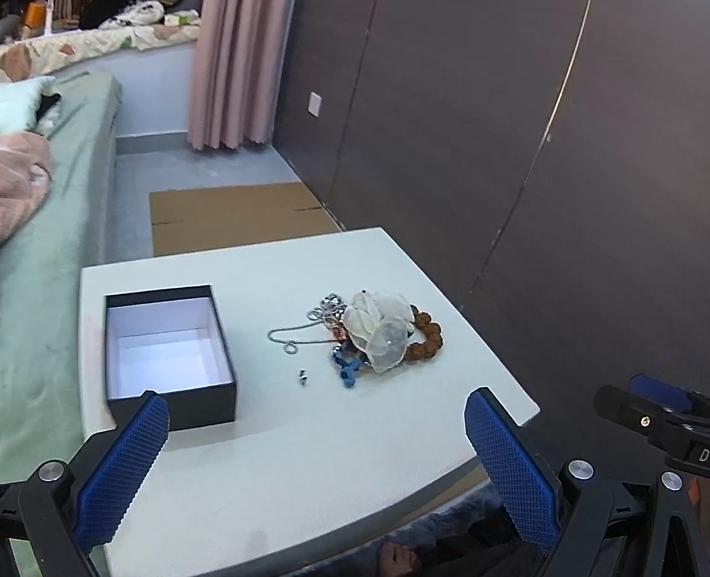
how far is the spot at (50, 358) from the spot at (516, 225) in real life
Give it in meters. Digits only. 0.853
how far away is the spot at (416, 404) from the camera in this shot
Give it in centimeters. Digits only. 36.5
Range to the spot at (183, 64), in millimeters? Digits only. 1400
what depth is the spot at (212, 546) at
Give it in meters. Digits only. 0.212
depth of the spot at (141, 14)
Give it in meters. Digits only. 1.230
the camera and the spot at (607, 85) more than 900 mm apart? No
